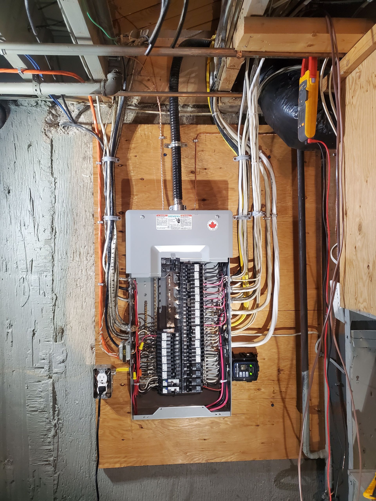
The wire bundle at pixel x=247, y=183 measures 0.4ft across.
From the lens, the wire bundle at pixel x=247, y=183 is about 4.0ft away.
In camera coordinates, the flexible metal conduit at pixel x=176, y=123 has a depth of 4.0ft.
